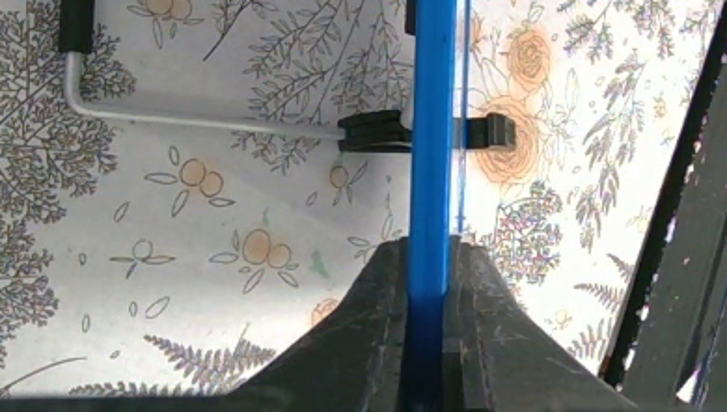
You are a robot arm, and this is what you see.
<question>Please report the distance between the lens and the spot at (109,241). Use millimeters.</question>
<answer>Somewhere near 280 mm.</answer>
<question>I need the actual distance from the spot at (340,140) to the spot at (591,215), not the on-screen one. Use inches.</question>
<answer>Best guess: 5.8 in.</answer>
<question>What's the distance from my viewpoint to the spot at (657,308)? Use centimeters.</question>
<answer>That's 42.1 cm.</answer>
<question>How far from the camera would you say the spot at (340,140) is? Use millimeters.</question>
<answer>It's about 320 mm away.</answer>
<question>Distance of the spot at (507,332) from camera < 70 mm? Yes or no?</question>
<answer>No.</answer>
